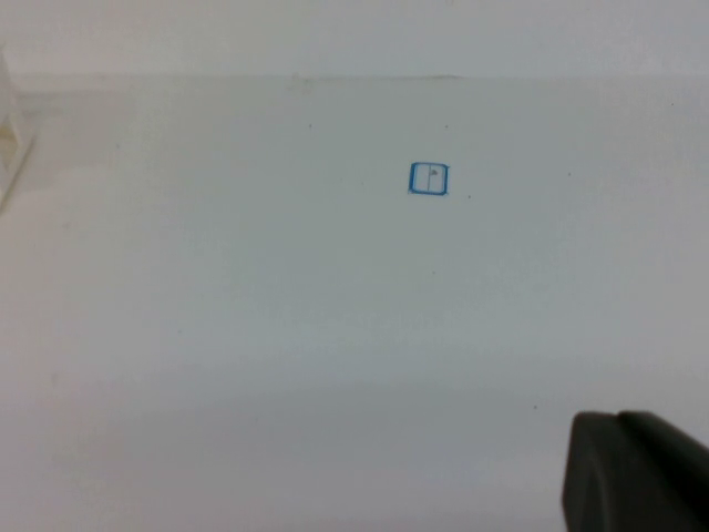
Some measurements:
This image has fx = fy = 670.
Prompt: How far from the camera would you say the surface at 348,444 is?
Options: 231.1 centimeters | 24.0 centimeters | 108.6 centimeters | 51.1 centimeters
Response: 24.0 centimeters

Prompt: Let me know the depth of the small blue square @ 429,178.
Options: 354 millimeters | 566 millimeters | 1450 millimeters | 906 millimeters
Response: 354 millimeters

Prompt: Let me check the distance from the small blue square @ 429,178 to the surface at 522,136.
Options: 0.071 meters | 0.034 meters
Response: 0.071 meters

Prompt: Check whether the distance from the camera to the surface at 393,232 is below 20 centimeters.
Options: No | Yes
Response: No

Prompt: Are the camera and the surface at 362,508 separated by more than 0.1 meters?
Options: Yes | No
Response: Yes

